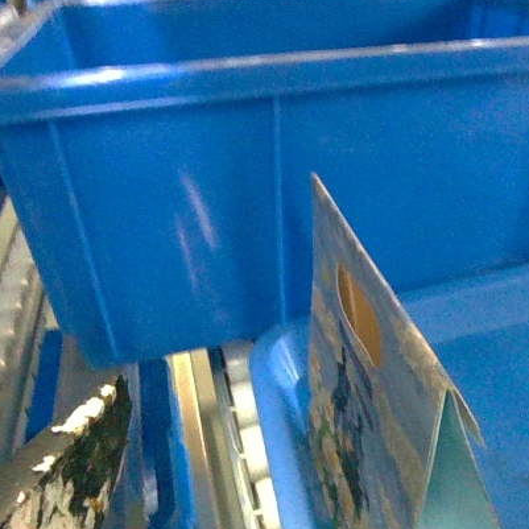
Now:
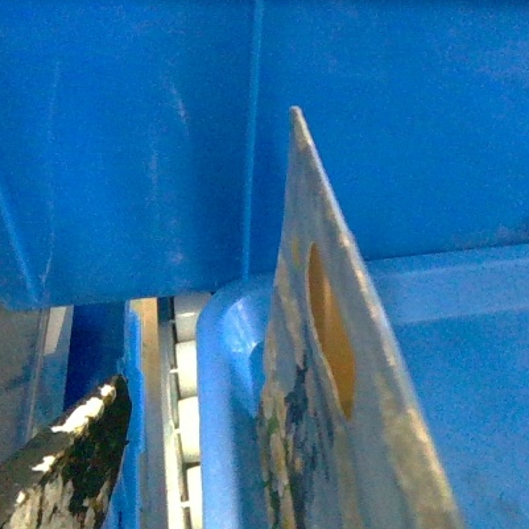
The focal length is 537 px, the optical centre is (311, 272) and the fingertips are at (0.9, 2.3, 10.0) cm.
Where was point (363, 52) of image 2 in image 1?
[358, 135]
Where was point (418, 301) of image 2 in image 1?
[433, 324]
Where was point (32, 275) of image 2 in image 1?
[114, 336]
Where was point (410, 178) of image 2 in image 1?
[409, 225]
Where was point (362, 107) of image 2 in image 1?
[362, 176]
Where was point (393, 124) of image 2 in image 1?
[388, 185]
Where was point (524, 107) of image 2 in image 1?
[490, 158]
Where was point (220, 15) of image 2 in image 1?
[250, 124]
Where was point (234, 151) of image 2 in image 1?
[267, 224]
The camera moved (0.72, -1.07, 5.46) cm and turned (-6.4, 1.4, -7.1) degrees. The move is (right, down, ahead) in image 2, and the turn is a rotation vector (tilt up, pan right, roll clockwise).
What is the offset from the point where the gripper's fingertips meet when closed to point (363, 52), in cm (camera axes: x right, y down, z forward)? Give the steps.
In image 1: (358, 135)
Lens distortion: small
Corrected for the turn = (358, 135) rotated by (6.4, -1.4, 7.1) degrees = (367, 76)
Disparity in y = 76 − 52 = 24 px
Pixels from centre = 76 − 272 = -196 px
Depth = (focal length × move down − pixels from centre × move ahead) ÷ disparity = (537 × (-1.07) − (-196) × 5.46) ÷ 24 = (-574.59 − (-1070.16)) ÷ 24 = 495.57 ÷ 24 = 20.6 cm
Right of the camera = (x − centre x) × depth ÷ focal length = (363 − 311) × 20.6 ÷ 537 = 2.0 cm
Down from the camera = (y − centre y) × depth ÷ focal length = (52 − 272) × 20.6 ÷ 537 = -8.4 cm
From the fingertips = (right, down, depth) − fingertips = (2.0, -8.4, 20.6) − (0.9, 2.3, 10.0) = (1.1, -10.7, 10.6) cm
Between the fingers? no
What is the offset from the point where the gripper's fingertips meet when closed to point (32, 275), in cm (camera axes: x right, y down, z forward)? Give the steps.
In image 1: (114, 336)
Lens distortion: small
Corrected for the turn = (114, 336) rotated by (6.4, -1.4, 7.1) degrees = (97, 250)
Disparity in x = 97 − 32 = 65 px
Pixels from centre = 97 − 311 = -214 px
Depth = (focal length × move right − pixels from centre × move ahead) ÷ disparity = (537 × 0.72 − (-214) × 5.46) ÷ 65 = (386.64 − (-1168.44)) ÷ 65 = 1555.08 ÷ 65 = 23.9 cm
Right of the camera = (x − centre x) × depth ÷ focal length = (32 − 311) × 23.9 ÷ 537 = -12.4 cm
Down from the camera = (y − centre y) × depth ÷ focal length = (275 − 272) × 23.9 ÷ 537 = 0.1 cm
From the fingertips = (right, down, depth) − fingertips = (-12.4, 0.1, 23.9) − (0.9, 2.3, 10.0) = (-13.3, -2.2, 13.9) cm
Between the fingers? no
